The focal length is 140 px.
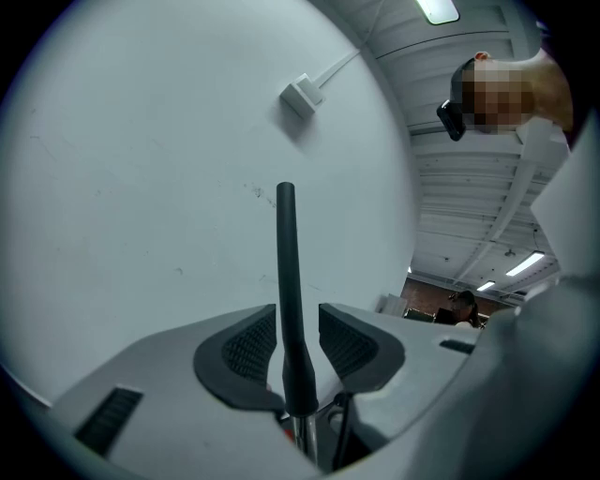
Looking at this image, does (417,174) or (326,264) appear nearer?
(326,264)

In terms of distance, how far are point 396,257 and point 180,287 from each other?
49.31 inches

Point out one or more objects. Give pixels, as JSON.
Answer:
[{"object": "nozzle", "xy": [286, 272]}]

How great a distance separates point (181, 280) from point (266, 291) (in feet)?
0.570

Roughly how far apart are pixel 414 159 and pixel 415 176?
197 millimetres

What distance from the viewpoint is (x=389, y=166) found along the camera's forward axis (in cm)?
67.4

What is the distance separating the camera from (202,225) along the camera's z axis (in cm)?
20.6

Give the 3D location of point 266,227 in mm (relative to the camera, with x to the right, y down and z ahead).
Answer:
(-67, -23, 283)

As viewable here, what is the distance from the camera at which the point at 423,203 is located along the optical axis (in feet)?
6.308

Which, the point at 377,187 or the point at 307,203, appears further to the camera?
the point at 377,187

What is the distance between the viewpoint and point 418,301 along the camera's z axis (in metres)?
5.370

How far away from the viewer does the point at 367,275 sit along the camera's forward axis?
0.652 m

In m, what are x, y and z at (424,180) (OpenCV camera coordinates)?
(1.769, -0.829, 1.548)

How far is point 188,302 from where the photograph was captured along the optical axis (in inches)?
7.97

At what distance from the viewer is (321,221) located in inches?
14.90

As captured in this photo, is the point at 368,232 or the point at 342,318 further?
the point at 368,232

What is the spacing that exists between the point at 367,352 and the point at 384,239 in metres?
0.826

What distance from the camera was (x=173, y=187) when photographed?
16.8cm
